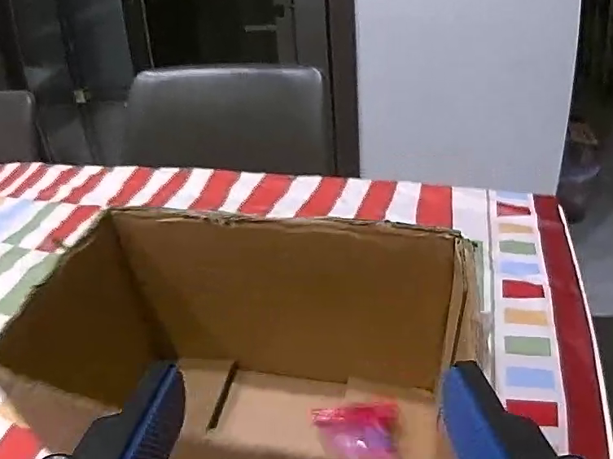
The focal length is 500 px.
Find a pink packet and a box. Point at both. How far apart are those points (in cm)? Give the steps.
Pink packet: pixel (359, 426), depth ≈ 33.3 cm
Box: pixel (273, 275), depth ≈ 31.7 cm
Offset across the image ≈ 12.2 cm
Depth offset = 33.3 − 31.7 = 1.6 cm
Distance = √(offset across the image² + depth offset²) = √(12.2² + 1.6²) = 12.3 cm
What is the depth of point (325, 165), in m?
0.76
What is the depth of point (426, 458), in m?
0.30
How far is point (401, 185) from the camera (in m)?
0.63
